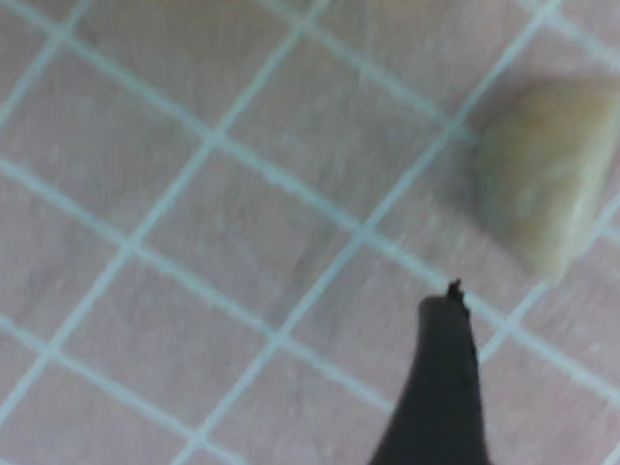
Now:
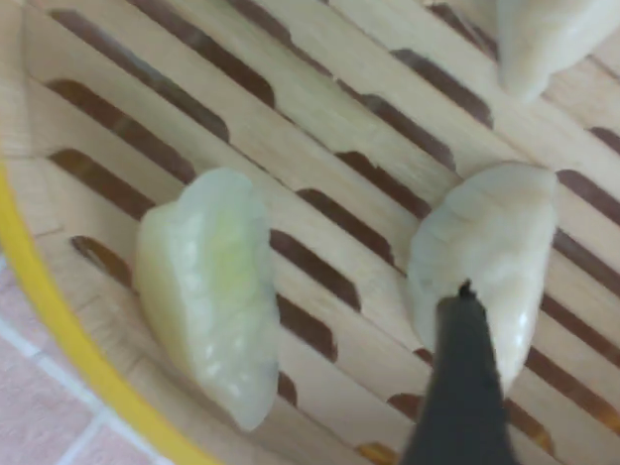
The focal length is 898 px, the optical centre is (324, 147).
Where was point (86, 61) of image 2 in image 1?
out of view
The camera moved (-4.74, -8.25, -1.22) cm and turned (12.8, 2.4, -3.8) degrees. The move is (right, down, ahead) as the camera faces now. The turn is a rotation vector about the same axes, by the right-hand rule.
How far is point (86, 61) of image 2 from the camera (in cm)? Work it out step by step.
Match in image 1: out of view, so can't triangulate
Depth by eye ≈ 20.3 cm
